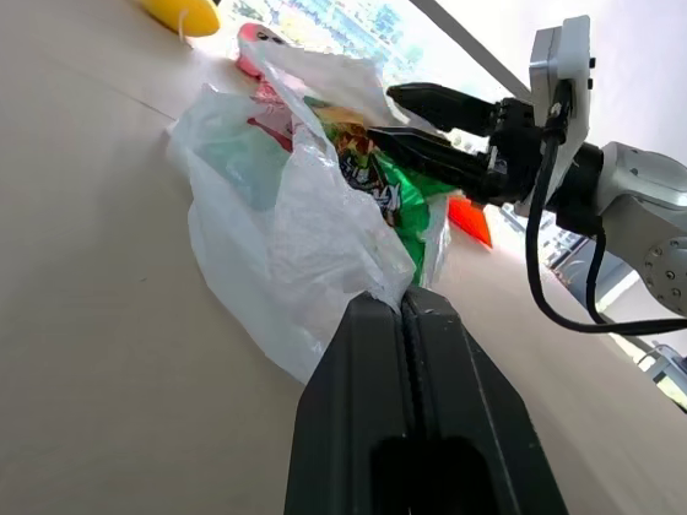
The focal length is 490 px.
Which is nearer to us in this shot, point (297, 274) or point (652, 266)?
point (297, 274)

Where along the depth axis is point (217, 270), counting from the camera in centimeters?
About 18.8 centimeters.

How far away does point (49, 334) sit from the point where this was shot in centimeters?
12.9 centimeters or so.

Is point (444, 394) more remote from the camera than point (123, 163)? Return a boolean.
false

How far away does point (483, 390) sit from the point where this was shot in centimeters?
It's about 6.6 centimeters away.

